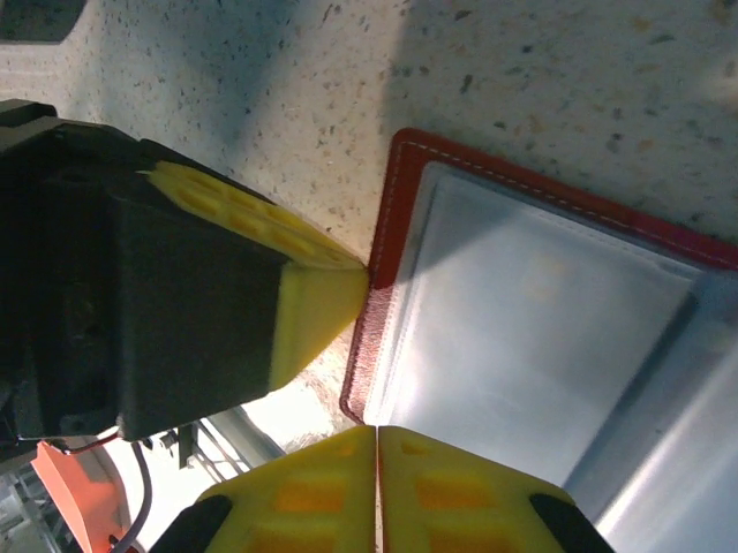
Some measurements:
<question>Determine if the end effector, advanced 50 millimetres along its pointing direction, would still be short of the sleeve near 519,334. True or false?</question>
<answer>false</answer>
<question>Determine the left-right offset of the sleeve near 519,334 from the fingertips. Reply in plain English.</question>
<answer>The horizontal offset in the image from the tool tip to the sleeve near 519,334 is 33 millimetres to the right.</answer>
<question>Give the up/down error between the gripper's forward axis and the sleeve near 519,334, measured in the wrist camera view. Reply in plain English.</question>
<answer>On the wrist cam picture, the sleeve near 519,334 is away from where the fingers aim, vertically, by 15 millimetres up.</answer>
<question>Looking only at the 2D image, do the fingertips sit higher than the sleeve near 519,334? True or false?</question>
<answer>False.</answer>
